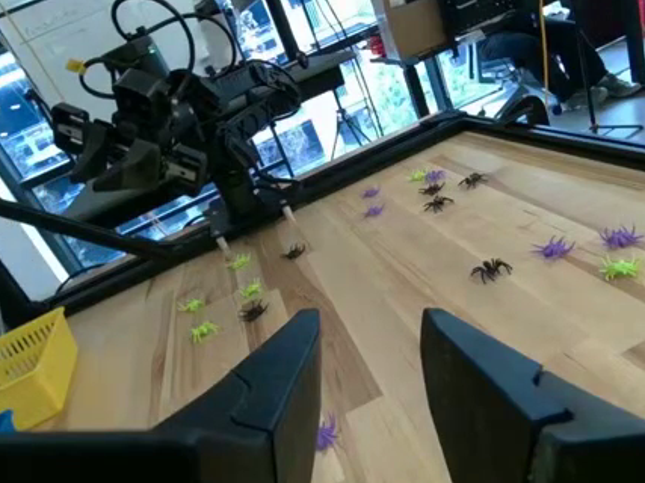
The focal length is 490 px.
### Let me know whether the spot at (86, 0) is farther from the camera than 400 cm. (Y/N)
N

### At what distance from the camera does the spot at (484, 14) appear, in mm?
2323 mm

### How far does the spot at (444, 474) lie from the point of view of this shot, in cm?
26.5 cm

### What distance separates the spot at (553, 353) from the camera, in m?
0.309 m

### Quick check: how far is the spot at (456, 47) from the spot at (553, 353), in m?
2.375 m

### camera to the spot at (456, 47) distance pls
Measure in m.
2.390 m

